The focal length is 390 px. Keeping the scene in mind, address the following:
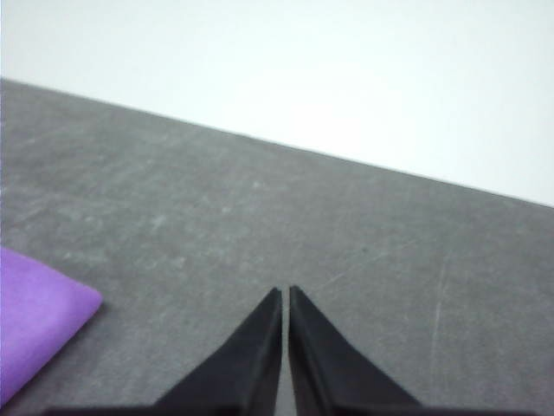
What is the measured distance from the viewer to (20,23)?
75.4cm

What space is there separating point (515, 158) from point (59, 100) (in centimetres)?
83.8

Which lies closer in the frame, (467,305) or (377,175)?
(467,305)

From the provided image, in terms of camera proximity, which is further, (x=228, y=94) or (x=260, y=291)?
(x=228, y=94)

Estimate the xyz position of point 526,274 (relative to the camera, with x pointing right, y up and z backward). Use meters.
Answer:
(0.304, -0.085, -0.495)

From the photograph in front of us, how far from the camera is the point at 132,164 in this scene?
583 millimetres

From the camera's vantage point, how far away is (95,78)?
2.534 ft

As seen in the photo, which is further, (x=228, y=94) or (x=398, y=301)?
(x=228, y=94)

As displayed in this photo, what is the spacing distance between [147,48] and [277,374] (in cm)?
74.4

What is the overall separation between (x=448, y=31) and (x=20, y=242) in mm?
638

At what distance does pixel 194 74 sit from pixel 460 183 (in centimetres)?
52.5

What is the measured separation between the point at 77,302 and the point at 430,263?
1.252 feet

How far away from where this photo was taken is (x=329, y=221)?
1.739 feet

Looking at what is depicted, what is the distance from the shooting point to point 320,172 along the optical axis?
0.666 m

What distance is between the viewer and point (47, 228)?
0.423 m

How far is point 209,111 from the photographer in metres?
0.752

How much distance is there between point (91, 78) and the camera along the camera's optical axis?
774 millimetres

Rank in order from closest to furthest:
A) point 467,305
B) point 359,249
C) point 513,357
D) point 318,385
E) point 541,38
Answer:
point 318,385, point 513,357, point 467,305, point 359,249, point 541,38

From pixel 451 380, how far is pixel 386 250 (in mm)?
183

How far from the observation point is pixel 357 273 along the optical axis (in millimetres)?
442

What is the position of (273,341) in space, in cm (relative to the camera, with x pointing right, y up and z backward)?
(-0.3, -3.3, -9.6)

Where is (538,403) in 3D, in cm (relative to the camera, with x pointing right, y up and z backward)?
(21.4, -16.5, -32.8)

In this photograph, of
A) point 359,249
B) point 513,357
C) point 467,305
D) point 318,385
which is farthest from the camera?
point 359,249
